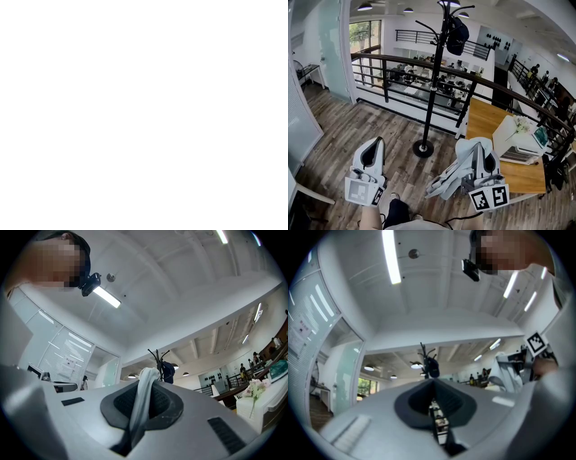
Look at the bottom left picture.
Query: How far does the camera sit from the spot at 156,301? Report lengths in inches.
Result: Its depth is about 82.5 in.
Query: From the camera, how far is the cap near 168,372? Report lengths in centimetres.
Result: Somewhere near 72.5 cm.
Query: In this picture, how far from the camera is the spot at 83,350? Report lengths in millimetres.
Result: Maybe 1500 mm.
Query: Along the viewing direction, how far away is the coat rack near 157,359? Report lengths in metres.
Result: The coat rack near 157,359 sits about 0.819 m away.
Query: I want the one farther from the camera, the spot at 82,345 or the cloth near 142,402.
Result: The spot at 82,345 is deeper.
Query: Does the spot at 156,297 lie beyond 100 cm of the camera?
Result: Yep.
